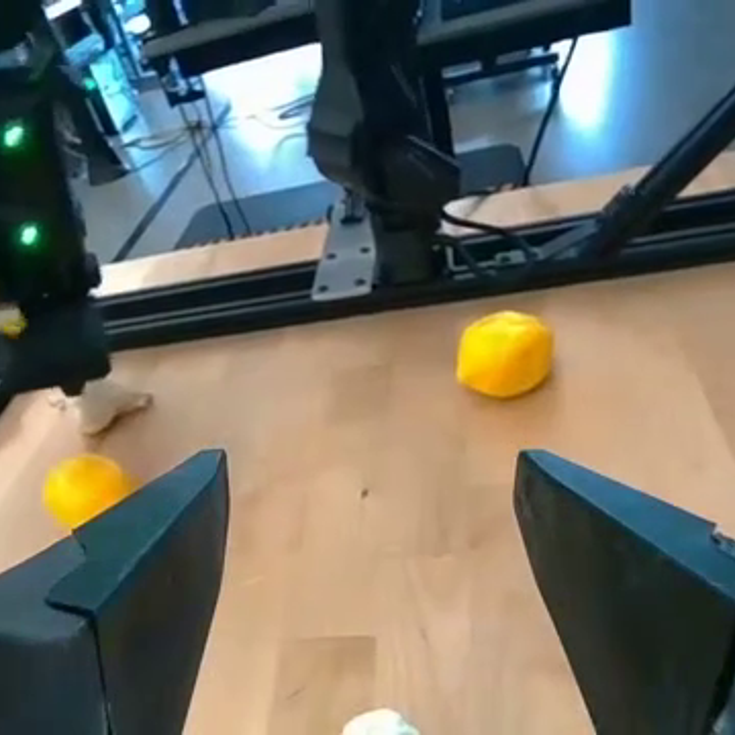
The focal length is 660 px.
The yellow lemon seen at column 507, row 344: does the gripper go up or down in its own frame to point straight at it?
down
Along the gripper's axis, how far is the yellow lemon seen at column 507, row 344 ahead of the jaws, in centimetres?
29 cm
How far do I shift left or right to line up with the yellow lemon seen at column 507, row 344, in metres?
right: 0.10 m
